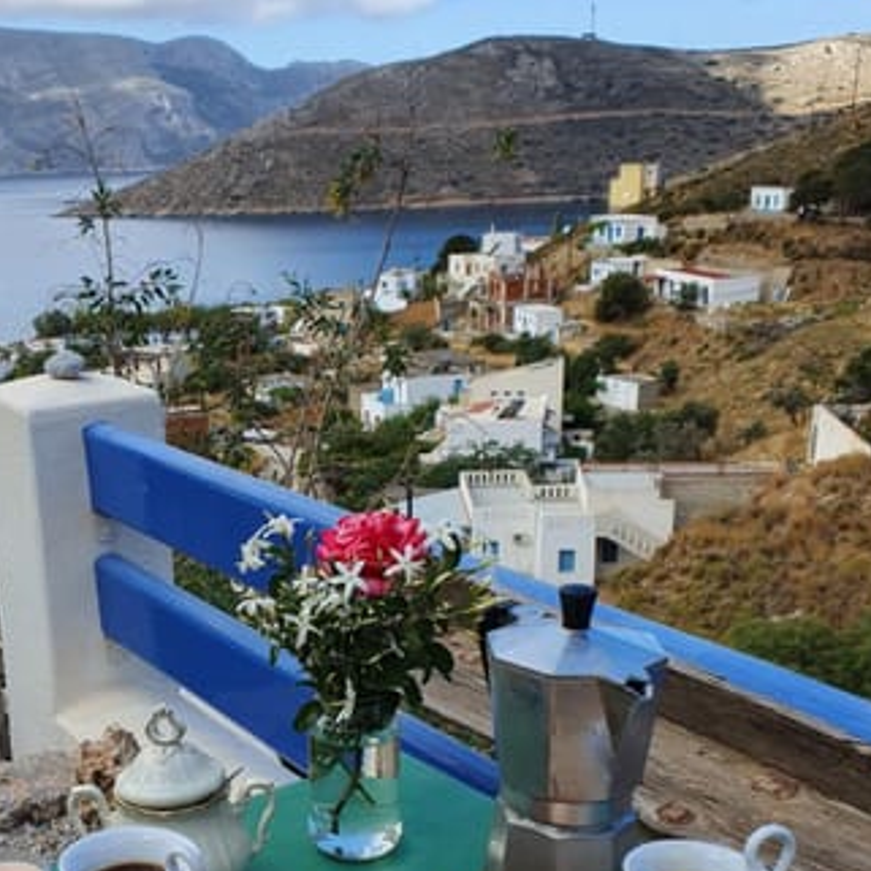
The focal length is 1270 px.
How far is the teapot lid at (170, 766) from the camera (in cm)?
120.3
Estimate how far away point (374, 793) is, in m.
1.31
